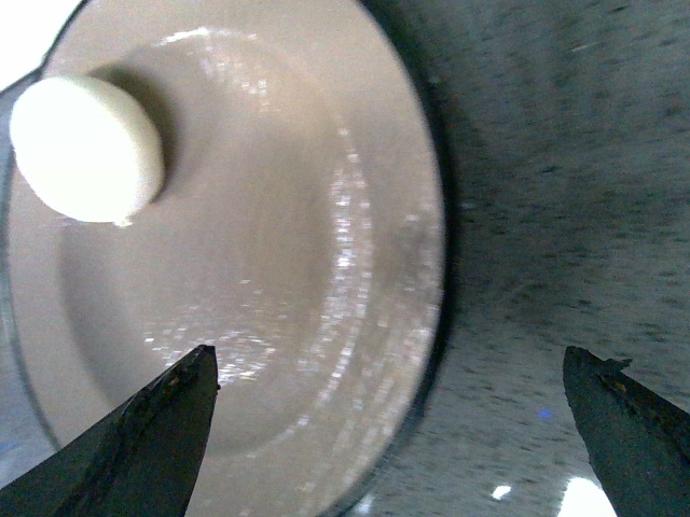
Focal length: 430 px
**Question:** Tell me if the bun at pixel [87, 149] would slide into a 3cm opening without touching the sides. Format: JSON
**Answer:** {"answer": false}

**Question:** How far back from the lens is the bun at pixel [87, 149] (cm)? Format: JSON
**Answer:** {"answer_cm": 17.3}

